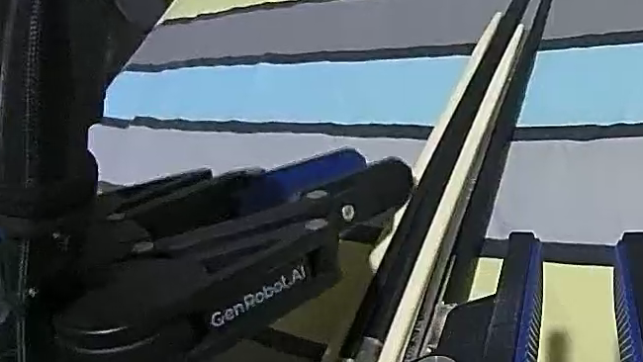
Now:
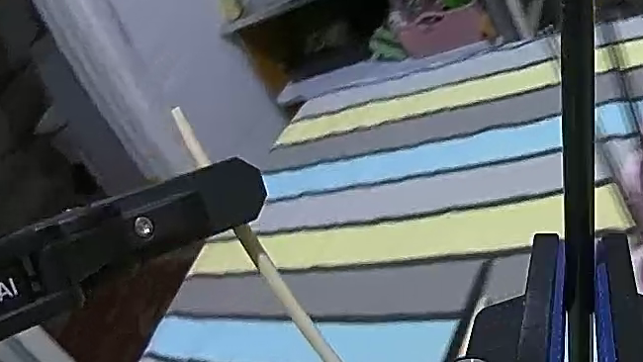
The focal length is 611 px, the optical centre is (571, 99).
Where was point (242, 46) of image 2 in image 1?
out of view
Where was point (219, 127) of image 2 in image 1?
out of view
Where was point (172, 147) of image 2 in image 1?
out of view
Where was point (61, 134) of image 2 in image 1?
out of view
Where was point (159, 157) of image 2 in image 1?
out of view
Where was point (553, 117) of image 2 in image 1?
out of view
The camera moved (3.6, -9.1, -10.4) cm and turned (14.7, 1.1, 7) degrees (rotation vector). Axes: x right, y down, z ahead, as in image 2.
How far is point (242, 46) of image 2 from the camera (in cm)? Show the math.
Match in image 1: out of view, so can't triangulate
Depth by eye ≈ 144.7 cm
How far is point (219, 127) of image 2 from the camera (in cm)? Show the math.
Match in image 1: out of view, so can't triangulate
Depth by eye ≈ 134.9 cm
